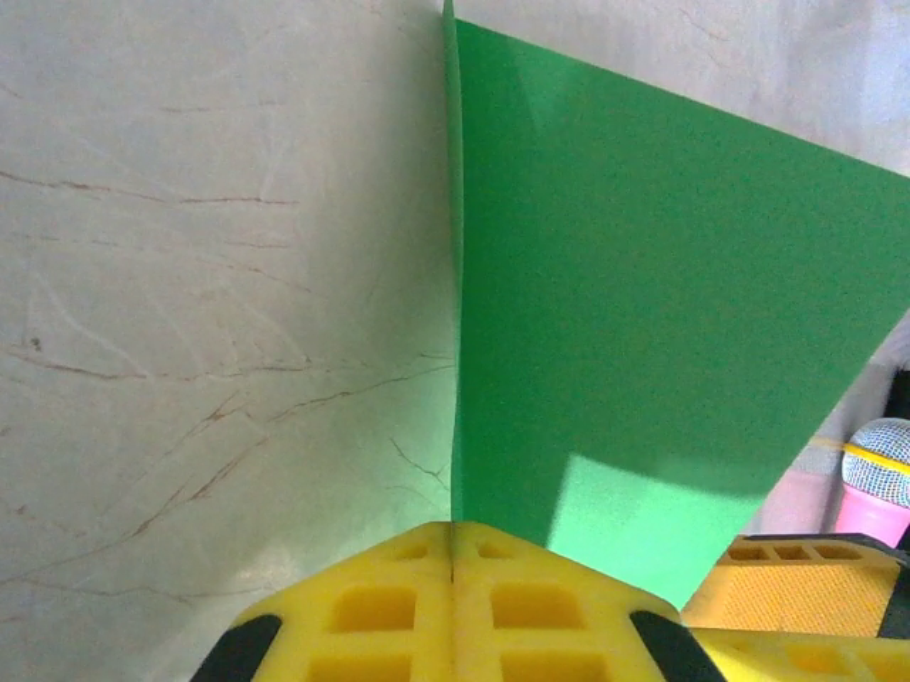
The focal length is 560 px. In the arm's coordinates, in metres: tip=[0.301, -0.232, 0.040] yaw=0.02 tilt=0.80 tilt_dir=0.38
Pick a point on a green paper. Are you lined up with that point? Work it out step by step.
Green paper: at (684, 273)
Going straight down, the gripper lands at: (373, 509)
Gap right in the picture ≈ 0.043 m
Gap up in the picture ≈ 0.044 m
Picture right, in the arm's axes = (cos(yaw), sin(yaw)) = (cos(0.02), sin(0.02)) = (1.000, 0.020)
Picture up, in the arm's axes = (-sin(yaw), cos(yaw)) = (-0.020, 1.000)
Move = gap right · picture right + gap up · picture up = 0.043 · (1.000, 0.020) + 0.044 · (-0.020, 1.000) = (0.042, 0.045) m
Target = tip + move = (0.301, -0.232) + (0.042, 0.045) = (0.343, -0.187) m
Length of the move = √(0.042² + 0.045²) = 0.062 m
Lined up (within 0.02 m)? 0.062 ≥ 0.02, so no
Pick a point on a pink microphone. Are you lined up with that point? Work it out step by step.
Pink microphone: at (876, 453)
Going straight down, the gripper lands at: (373, 509)
Gap right in the picture ≈ 0.343 m
Gap up in the picture ≈ -0.080 m (measured in the arm's xy plane; from this camera angle, the point appears above the landing spot)
Picture right, in the arm's axes = (cos(yaw), sin(yaw)) = (cos(0.02), sin(0.02)) = (1.000, 0.020)
Picture up, in the arm's axes = (-sin(yaw), cos(yaw)) = (-0.020, 1.000)
Move = gap right · picture right + gap up · picture up = 0.343 · (1.000, 0.020) + (-0.080) · (-0.020, 1.000) = (0.345, -0.073) m
Target = tip + move = (0.301, -0.232) + (0.345, -0.073) = (0.646, -0.305) m
Length of the move = √(0.345² + (-0.073)²) = 0.353 m
Lined up (within 0.02 m)? 0.353 ≥ 0.02, so no
